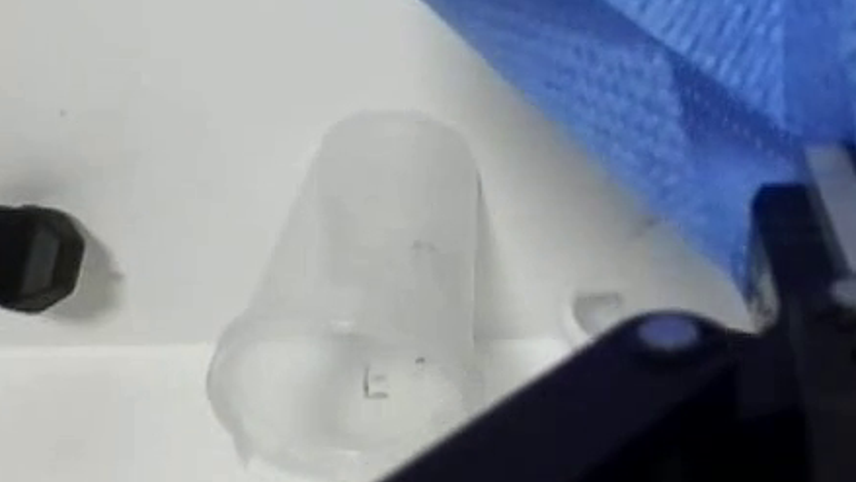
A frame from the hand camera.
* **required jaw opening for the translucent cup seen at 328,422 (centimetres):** 9.0
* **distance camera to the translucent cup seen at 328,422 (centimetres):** 53.6
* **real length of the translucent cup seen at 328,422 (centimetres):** 14.8
